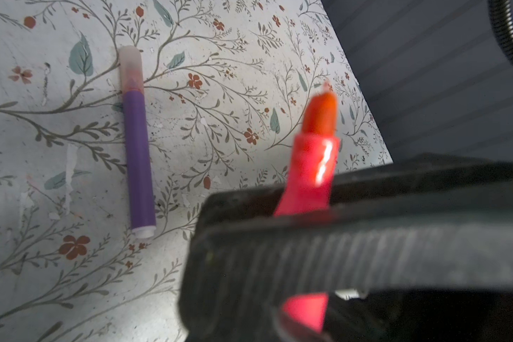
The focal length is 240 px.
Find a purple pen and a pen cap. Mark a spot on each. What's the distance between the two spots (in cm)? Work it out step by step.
Purple pen: at (141, 201), depth ≈ 15.6 cm
Pen cap: at (130, 54), depth ≈ 18.2 cm
Offset across the image ≈ 10.6 cm
Depth offset = 18.2 - 15.6 = 2.6 cm
Straight-line distance = √(offset across the image² + depth offset²) = √(10.6² + 2.6²) = 10.9 cm
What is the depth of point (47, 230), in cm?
13.2
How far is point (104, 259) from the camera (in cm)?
14.6
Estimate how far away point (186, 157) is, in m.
0.200
